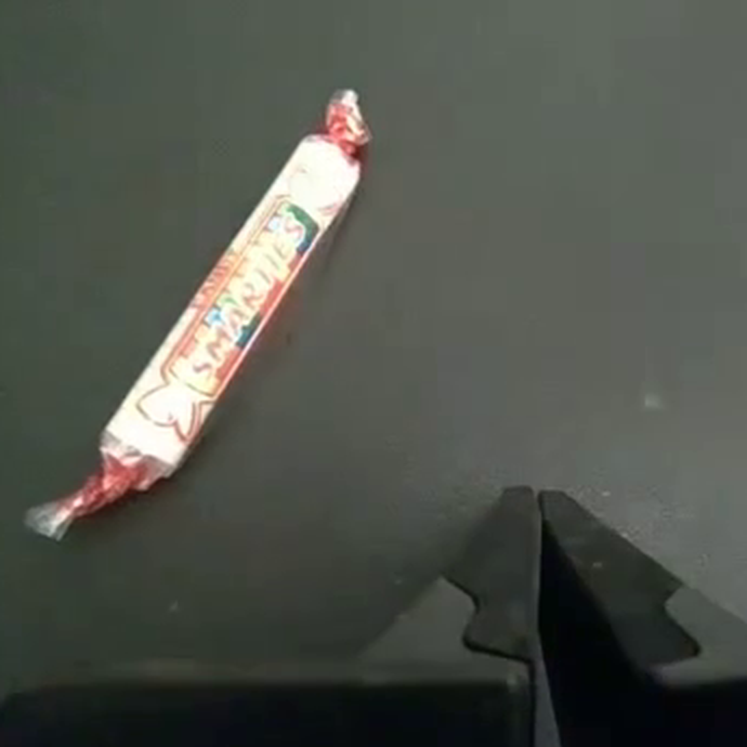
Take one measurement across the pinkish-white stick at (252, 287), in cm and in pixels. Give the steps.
True span ≈ 8.5 cm
Edge pixels: (83, 517), (367, 132)
Apparent span = √((367 - 83)² + (517 - 132)²) = 478 px
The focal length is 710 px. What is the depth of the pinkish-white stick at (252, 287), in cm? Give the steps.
Depth = focal length · true span / apparent span = 710 · 8.5 / 478 = 12.6 cm
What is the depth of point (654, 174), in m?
0.14
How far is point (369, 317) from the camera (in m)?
0.13
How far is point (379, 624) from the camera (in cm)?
11.3
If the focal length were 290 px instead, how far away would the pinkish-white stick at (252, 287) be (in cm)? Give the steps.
Depth = focal length · true span / apparent span = 290 · 8.5 / 478 = 5.2 cm
